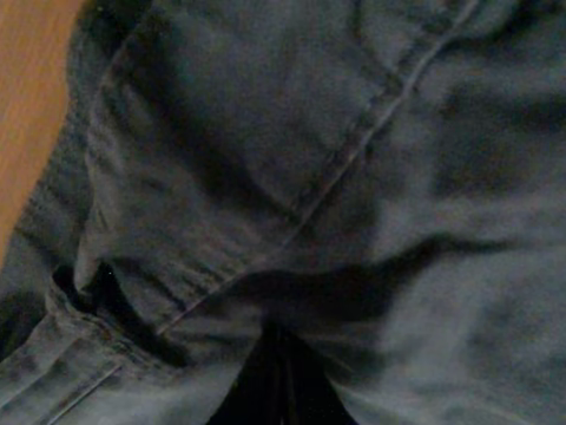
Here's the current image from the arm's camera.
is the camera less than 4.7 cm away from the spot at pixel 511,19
No
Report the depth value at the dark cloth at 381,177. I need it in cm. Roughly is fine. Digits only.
8
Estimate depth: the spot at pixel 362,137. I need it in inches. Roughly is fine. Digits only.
3
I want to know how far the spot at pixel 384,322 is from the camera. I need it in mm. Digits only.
93
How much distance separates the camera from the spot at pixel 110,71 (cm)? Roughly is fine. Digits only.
8
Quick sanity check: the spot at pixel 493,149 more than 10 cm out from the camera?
No
